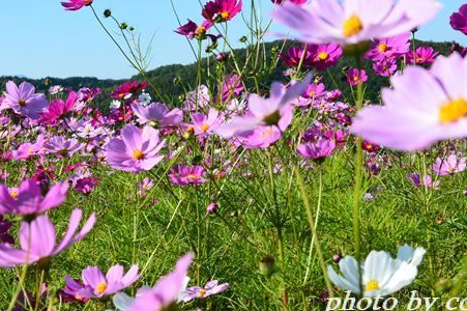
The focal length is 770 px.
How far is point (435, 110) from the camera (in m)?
0.444
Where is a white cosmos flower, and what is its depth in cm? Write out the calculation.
Position in the image: (379, 272)
Endpoints: (332, 282), (421, 260)
Size in the image = √((421 − 332)² + (282 − 260)²) = 92 px
Actual size ≈ 7.0 cm
Depth = focal length × actual size ÷ size in the image = 770 × 7.0 ÷ 92 = 58.6 cm
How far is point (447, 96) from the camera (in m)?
0.443
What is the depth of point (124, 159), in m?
0.816
